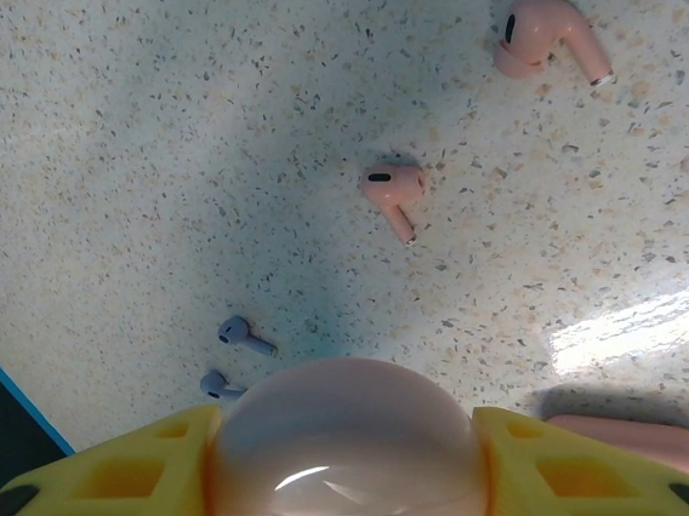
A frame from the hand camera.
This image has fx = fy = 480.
The distance between the lens and the pale pinkish-tan charging case @ 347,459 is 7.0 cm.
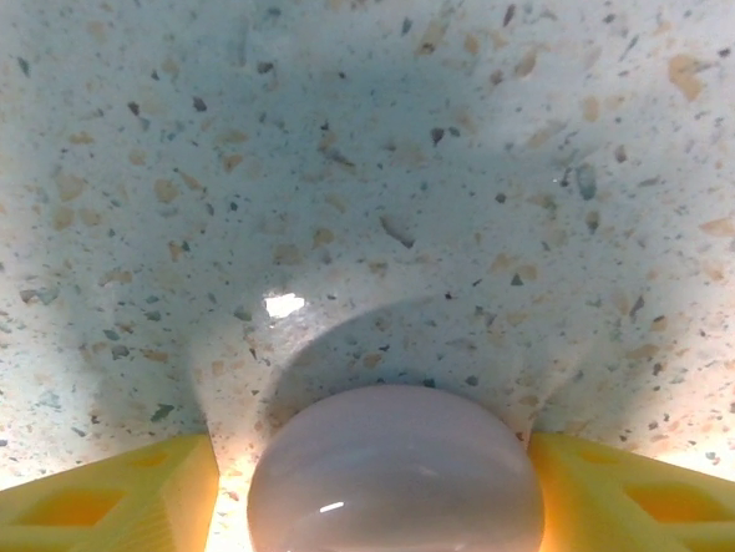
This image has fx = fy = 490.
The distance between the lens and the pale pinkish-tan charging case @ 395,477 is 6.8 cm.
